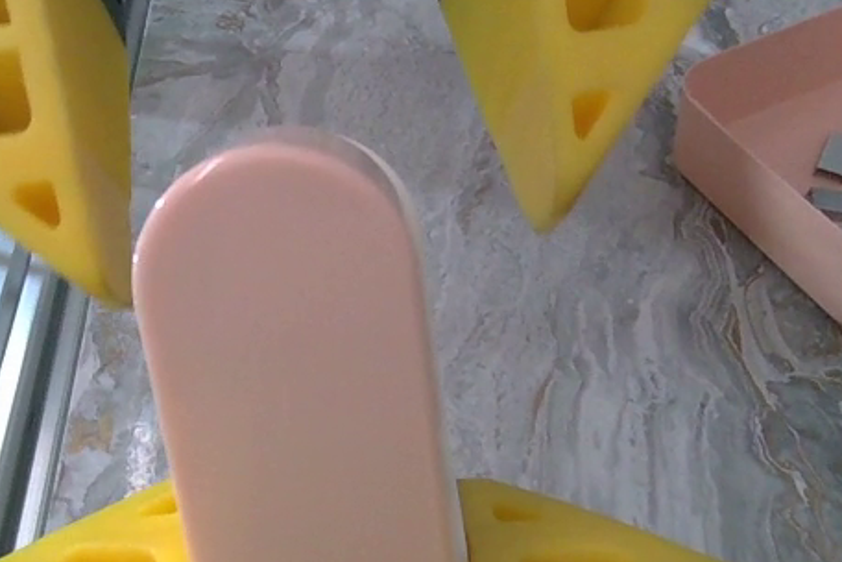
| sideways alignment to the stapler located at (292, 407) | 0.5cm to the left |
| end effector tip to the salmon tray located at (781, 191) distance | 24.2cm |
| camera-to-stapler located at (292, 407) distance | 5.4cm |
| the stapler located at (292, 407) vert. offset from the gripper's centerline, wrist cam | 3.7cm up |
